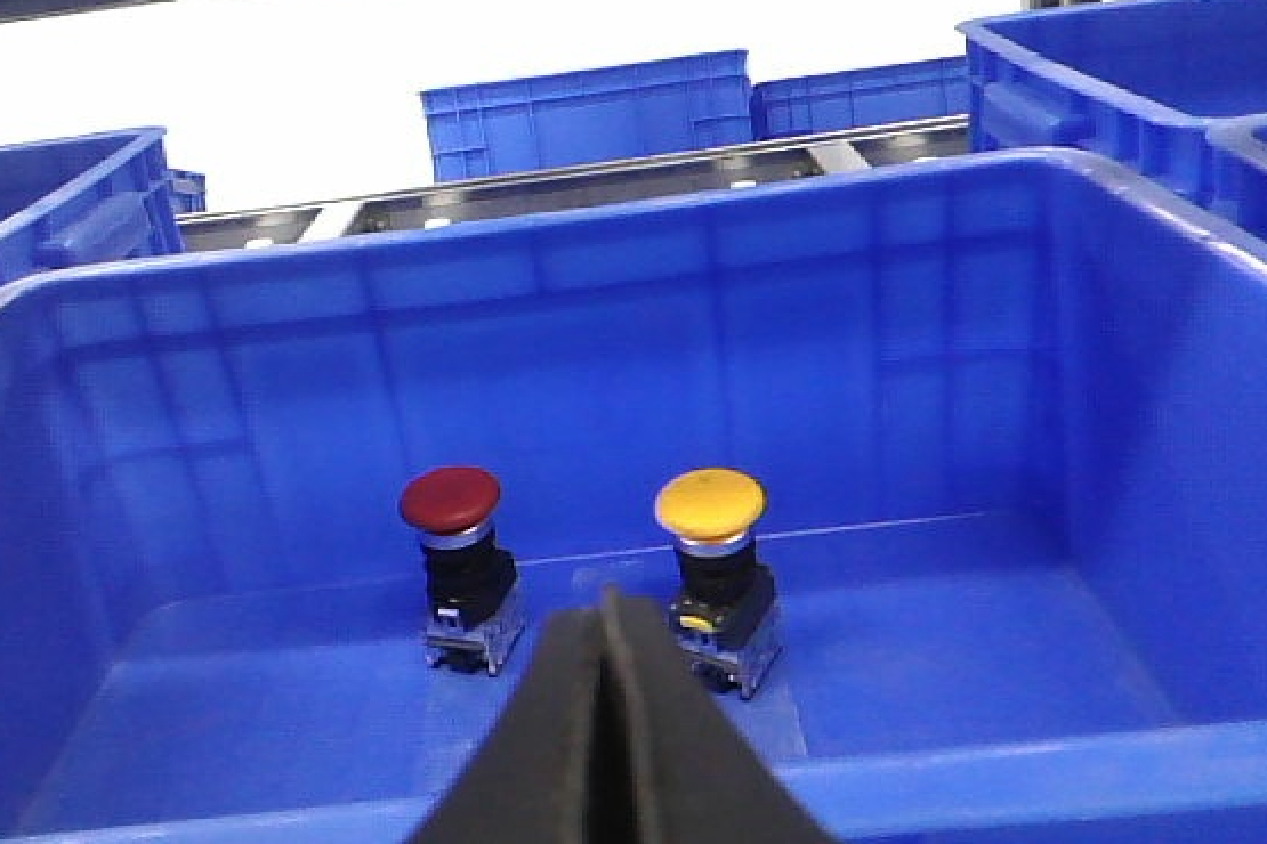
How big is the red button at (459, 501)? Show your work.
True size ~ 3.8 cm
Opposite edges: (400, 501), (498, 501)
Apparent size = 498 - 400 = 98 px
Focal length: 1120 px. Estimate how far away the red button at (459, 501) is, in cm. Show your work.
Depth = focal length * true size / apparent size = 1120 * 3.8 / 98 = 43.4 cm
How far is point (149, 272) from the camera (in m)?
0.454
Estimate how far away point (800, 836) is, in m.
0.073
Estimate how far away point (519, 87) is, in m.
1.507
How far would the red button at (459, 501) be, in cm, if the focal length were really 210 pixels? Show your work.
Depth = focal length * true size / apparent size = 210 * 3.8 / 98 = 8.1 cm
